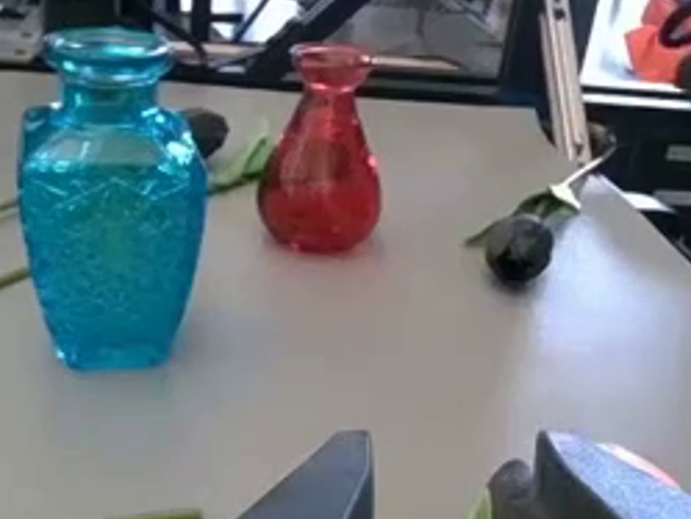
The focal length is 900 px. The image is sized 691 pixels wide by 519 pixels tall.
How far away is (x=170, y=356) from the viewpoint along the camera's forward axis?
15.25 inches

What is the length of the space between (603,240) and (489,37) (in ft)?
1.319

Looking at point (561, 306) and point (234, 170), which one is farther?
point (234, 170)

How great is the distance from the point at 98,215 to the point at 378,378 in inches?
5.41

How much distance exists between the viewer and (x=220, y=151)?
24.08 inches

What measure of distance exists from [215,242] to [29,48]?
33.5cm

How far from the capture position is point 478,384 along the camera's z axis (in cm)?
39.4

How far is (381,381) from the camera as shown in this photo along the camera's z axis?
15.27 inches

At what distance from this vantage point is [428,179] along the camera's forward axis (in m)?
0.621

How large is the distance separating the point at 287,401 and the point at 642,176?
2.004 ft

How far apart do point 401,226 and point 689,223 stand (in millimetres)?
486

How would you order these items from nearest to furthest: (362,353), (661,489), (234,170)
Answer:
(661,489)
(362,353)
(234,170)

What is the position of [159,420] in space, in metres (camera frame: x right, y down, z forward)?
(-0.072, 0.063, 0.347)

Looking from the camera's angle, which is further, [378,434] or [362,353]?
[362,353]

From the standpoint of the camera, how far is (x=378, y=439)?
0.351 meters

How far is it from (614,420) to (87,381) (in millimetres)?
221

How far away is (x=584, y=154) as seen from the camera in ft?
2.221

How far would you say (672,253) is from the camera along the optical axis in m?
0.543

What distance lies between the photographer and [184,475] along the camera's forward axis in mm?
320

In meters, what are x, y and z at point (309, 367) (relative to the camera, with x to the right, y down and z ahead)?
(-0.015, 0.048, 0.391)

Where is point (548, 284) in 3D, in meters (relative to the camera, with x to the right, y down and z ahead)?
(0.111, 0.014, 0.491)

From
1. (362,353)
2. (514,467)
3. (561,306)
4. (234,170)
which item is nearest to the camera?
(514,467)

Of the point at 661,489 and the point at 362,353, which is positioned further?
the point at 362,353
